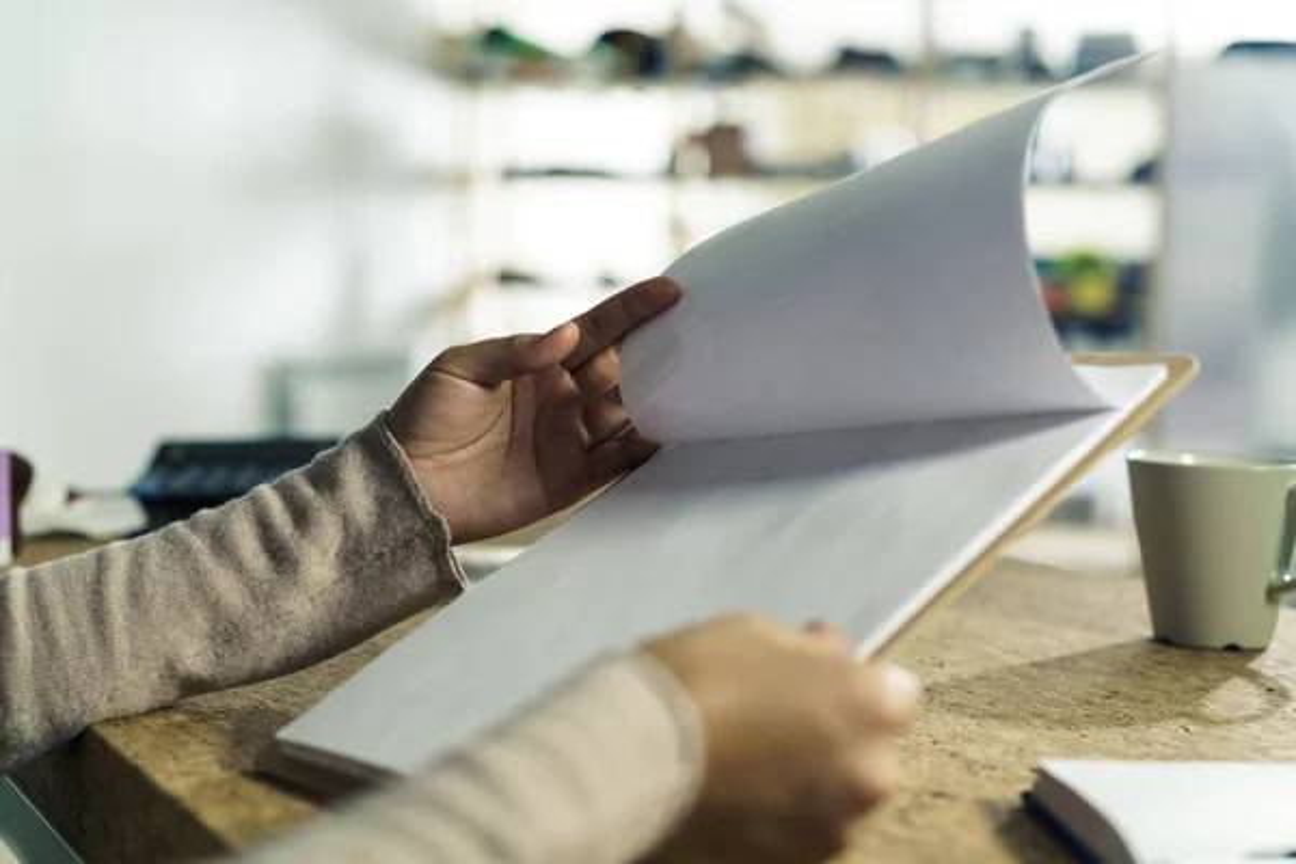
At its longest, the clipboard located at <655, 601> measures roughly 32.7 cm.
